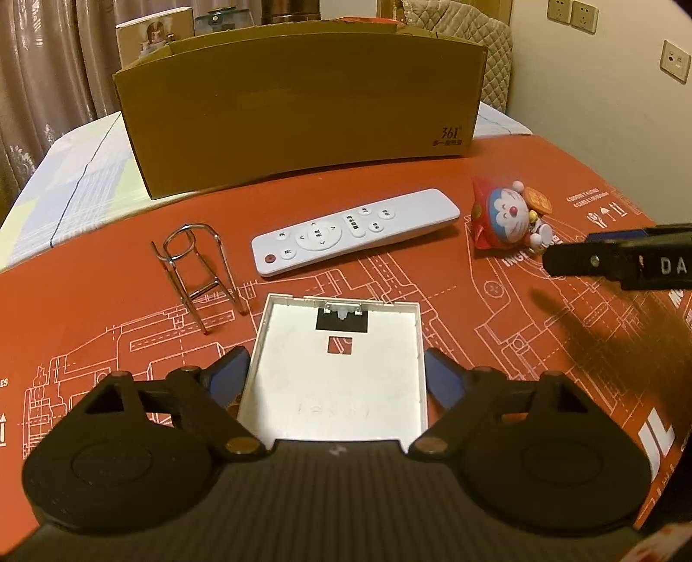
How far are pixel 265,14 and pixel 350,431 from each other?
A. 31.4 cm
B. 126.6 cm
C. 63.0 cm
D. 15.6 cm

C

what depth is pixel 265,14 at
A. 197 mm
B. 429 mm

B

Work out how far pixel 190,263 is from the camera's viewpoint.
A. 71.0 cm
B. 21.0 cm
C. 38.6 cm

B

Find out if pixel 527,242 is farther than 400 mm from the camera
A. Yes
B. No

B

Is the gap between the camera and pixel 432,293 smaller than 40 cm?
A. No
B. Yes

B

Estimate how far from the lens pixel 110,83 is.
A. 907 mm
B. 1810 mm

A

